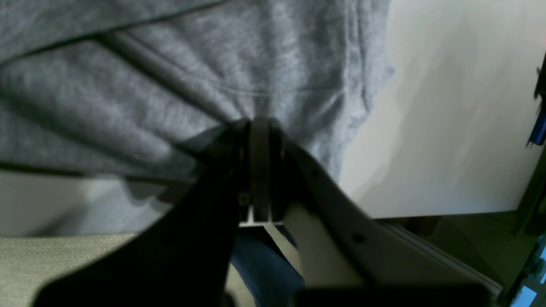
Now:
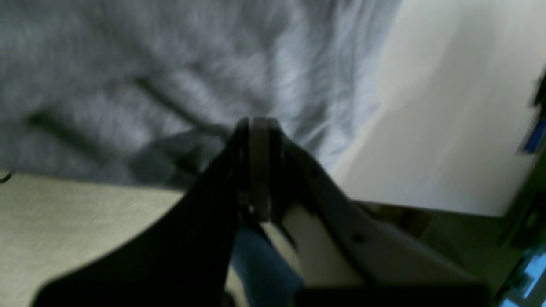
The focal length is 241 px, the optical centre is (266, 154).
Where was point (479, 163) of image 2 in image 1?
[490, 160]
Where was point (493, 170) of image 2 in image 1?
[504, 166]
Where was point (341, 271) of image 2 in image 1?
on the gripper
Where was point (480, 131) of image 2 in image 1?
[490, 127]
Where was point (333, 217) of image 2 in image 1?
on the gripper
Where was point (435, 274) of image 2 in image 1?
on the gripper
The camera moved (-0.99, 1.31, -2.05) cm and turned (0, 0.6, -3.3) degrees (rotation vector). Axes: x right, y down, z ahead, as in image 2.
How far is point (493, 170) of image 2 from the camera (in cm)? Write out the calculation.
In image 1: (504, 166)
Lens distortion: small
Without the rotation = (504, 166) rotated by (0, -0.6, 3.3) degrees = (498, 179)
Disparity in y = 179 - 170 = 9 px, too small to triangulate
Depth: about 42.8 cm
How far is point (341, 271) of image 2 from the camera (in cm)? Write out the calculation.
In image 1: it moves with the camera, so can't triangulate
Depth: about 5.6 cm
